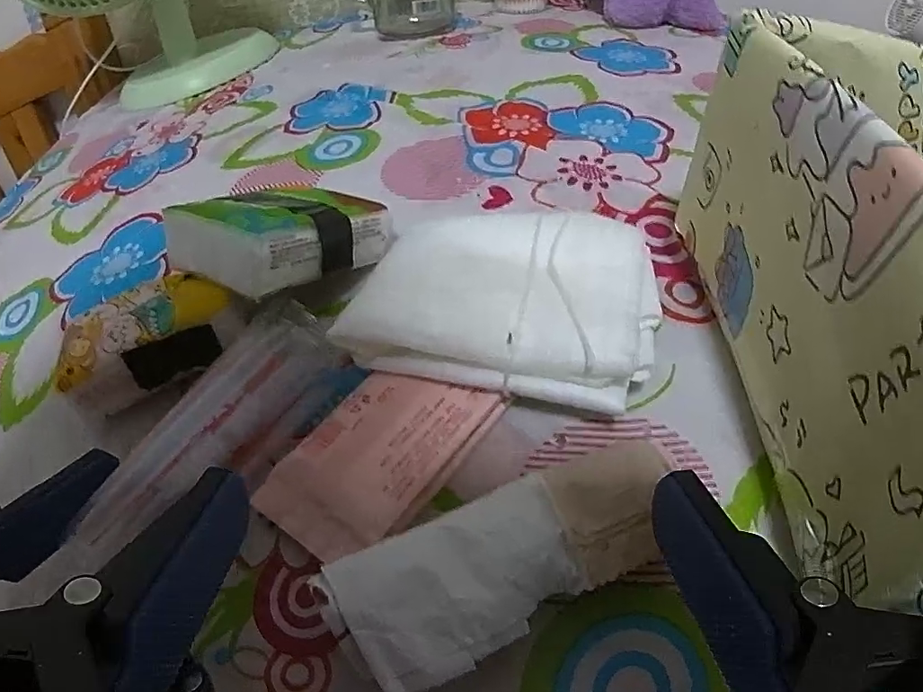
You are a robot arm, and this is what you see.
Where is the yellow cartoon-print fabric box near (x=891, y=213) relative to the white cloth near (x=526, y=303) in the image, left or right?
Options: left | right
right
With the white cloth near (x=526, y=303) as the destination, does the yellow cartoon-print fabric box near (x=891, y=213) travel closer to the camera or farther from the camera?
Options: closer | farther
farther
